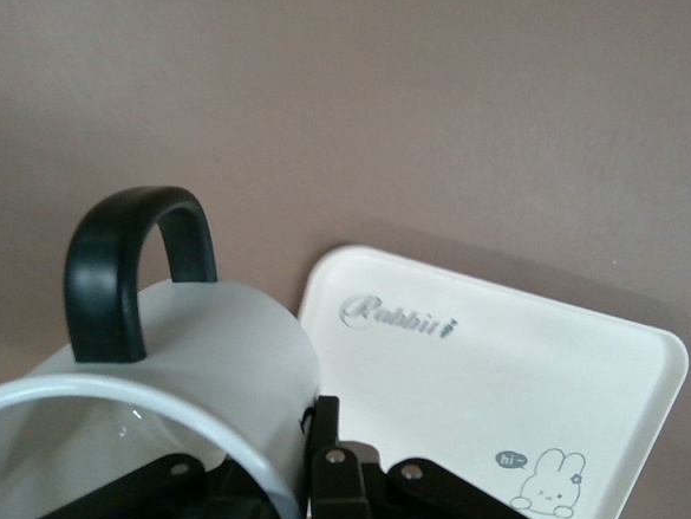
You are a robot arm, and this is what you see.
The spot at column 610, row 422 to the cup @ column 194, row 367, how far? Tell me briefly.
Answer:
Just about 376 millimeters.
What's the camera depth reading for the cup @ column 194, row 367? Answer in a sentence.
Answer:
The cup @ column 194, row 367 sits about 105 millimeters away.
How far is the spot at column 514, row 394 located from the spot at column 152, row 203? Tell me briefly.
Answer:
Roughly 326 millimeters.
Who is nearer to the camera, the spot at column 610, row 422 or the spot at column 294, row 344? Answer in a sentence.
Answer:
The nearer one is the spot at column 294, row 344.
